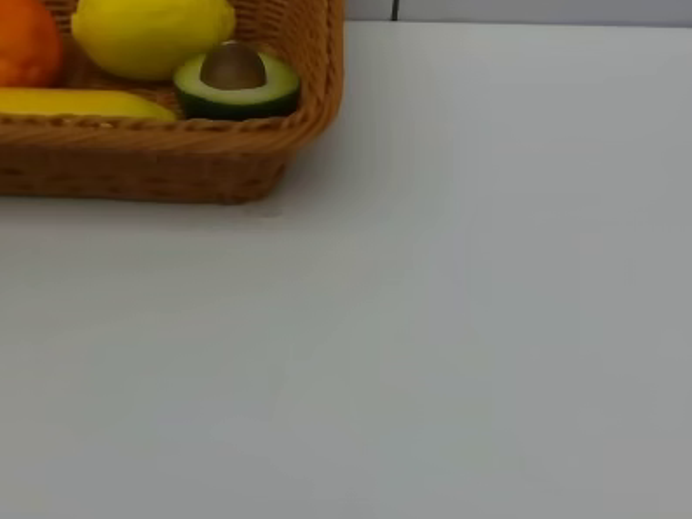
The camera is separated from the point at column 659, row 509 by 0.428 metres.
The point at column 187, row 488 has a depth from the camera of 0.420 metres.
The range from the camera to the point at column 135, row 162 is 0.510 metres.
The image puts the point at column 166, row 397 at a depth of 0.454 metres.
